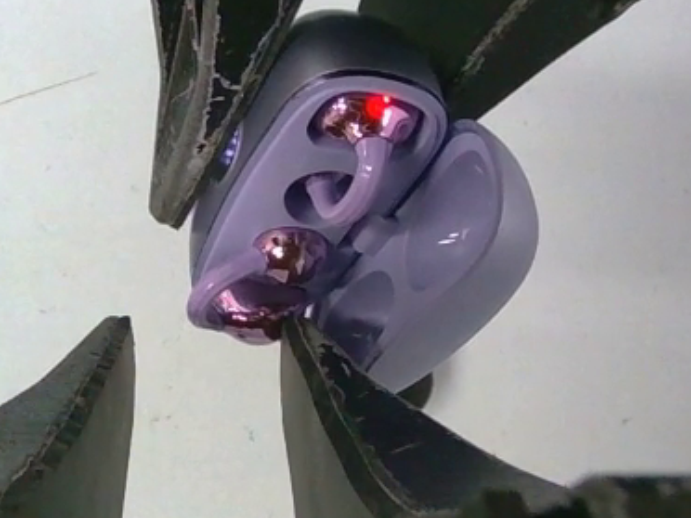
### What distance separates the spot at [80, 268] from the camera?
35.6 cm

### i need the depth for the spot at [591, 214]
44.5 cm

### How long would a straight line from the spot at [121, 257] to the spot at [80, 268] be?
2.0 cm

